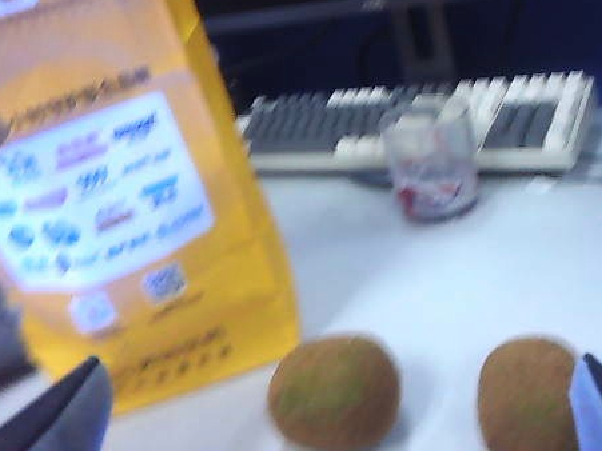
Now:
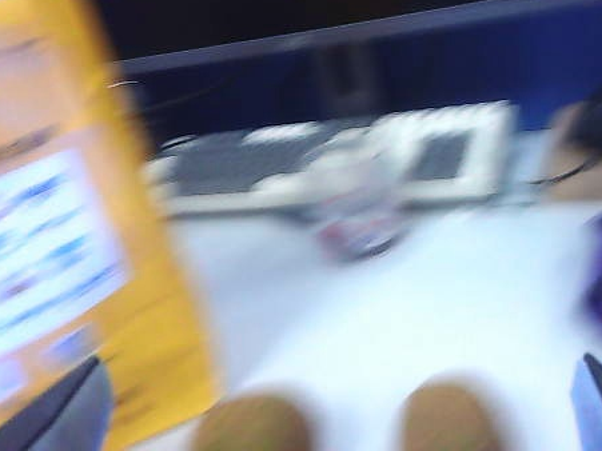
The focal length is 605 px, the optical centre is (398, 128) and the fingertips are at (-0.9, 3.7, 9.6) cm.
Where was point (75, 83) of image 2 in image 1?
[167, 26]
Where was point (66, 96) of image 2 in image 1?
[160, 38]
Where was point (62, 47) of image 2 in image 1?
out of view
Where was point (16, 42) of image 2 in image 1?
out of view
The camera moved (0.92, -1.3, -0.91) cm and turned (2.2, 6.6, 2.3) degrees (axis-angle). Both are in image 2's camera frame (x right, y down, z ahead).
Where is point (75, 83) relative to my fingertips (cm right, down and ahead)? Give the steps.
In image 1: (167, 26)
Lens distortion: small
Without the rotation = (167, 26) rotated by (-2.2, -6.6, -2.3) degrees = (81, 56)
Parallax in y = 56 − 83 = -27 px
Pixels from centre = 56 − 128 = -72 px
Depth = (focal length × move down − pixels from centre × move ahead) / parallax = (605 × (-1.3) − (-72) × (-0.91)) / (-27) = (-786.5 − 65.52) / (-27) = -852.02 / (-27) = 31.6 cm
Right of the camera ≈ -16.7 cm
Down from the camera ≈ -2.3 cm
From the fingertips = (right, down, depth) − fingertips = (-16.7, -2.3, 31.6) − (-0.9, 3.7, 9.6) = (-15.8, -6.0, 22.0) cm
Between the fingers? no
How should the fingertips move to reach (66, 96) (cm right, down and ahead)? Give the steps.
In image 1: (160, 38)
Lens distortion: small
Without the rotation = (160, 38) rotated by (-2.2, -6.6, -2.3) degrees = (74, 69)
Parallax in y = 69 − 96 = -27 px
Pixels from centre = 69 − 128 = -59 px
Depth = (focal length × move down − pixels from centre × move ahead) / parallax = (605 × (-1.3) − (-59) × (-0.91)) / (-27) = (-786.5 − 53.69) / (-27) = -840.19 / (-27) = 31.1 cm
Right of the camera = (x − centre x) × depth / focal length = (66 − 398) × 31.1 / 605 = -17.1 cm
Down from the camera = (y − centre y) × depth / focal length = (96 − 128) × 31.1 / 605 = -1.6 cm
From the fingertips = (right, down, depth) − fingertips = (-17.1, -1.6, 31.1) − (-0.9, 3.7, 9.6) = (-16.2, -5.3, 21.5) cm
Between the fingers? no
